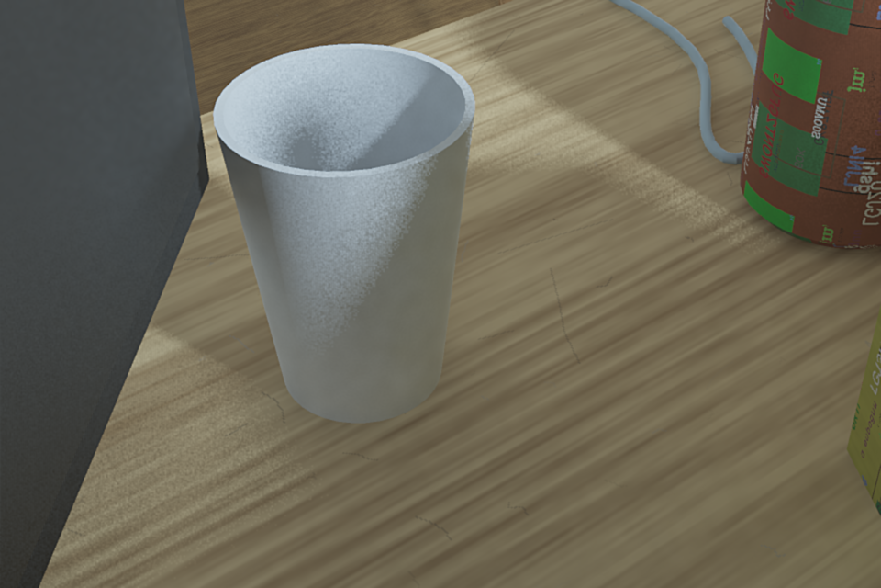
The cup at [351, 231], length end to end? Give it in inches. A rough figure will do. roughly 5 inches
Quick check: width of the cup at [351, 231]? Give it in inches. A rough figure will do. roughly 3 inches
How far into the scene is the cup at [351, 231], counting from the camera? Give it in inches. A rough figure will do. roughly 16 inches
